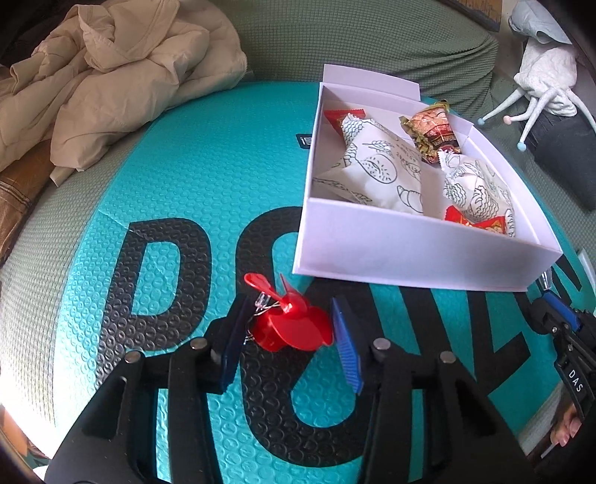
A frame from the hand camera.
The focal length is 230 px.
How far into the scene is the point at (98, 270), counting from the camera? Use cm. 12.9 centimetres
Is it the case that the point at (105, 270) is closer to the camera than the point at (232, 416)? no
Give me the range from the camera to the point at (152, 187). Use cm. 18.8 centimetres
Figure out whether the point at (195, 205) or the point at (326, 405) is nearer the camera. the point at (326, 405)
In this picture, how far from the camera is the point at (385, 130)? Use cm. 15.1 centimetres
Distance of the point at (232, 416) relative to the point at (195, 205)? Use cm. 15.3 centimetres
